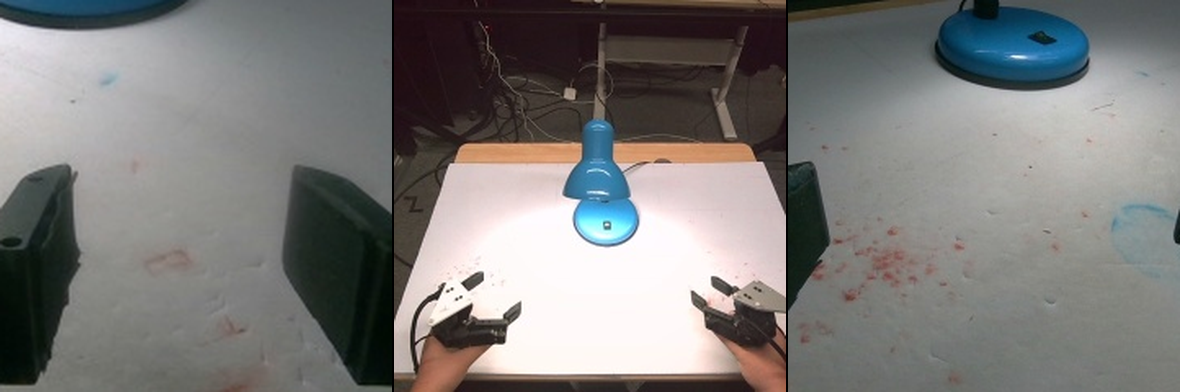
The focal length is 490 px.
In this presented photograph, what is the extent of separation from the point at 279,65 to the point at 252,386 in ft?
0.533

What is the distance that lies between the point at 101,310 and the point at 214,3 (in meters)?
0.212

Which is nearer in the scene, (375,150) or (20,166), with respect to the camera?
(20,166)

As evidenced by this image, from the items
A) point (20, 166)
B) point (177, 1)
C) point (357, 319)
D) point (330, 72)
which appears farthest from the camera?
point (177, 1)

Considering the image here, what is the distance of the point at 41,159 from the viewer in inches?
7.10

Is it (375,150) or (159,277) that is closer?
(159,277)

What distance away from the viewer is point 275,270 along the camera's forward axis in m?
0.153

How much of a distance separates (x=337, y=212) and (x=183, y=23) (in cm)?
20.8

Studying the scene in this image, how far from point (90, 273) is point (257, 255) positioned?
0.173ft

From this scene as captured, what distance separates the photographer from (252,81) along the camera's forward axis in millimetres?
230

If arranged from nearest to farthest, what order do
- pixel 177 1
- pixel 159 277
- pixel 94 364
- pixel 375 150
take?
pixel 94 364
pixel 159 277
pixel 375 150
pixel 177 1

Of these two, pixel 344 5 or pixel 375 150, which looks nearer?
pixel 375 150

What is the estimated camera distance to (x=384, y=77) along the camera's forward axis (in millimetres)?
240

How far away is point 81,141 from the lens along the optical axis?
189 mm

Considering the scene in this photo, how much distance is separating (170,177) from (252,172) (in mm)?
31

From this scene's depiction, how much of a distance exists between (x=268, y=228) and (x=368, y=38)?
15.3 cm

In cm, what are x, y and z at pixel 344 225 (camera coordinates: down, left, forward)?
(0.5, -2.4, 8.3)

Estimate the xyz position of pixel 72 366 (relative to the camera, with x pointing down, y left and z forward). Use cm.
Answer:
(4.5, 3.3, 12.5)

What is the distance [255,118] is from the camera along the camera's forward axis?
0.686ft

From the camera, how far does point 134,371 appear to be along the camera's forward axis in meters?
0.126

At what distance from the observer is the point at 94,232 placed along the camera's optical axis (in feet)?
0.516

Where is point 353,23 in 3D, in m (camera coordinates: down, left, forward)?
(-0.096, -0.087, 0.279)

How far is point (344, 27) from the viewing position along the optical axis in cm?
27.4
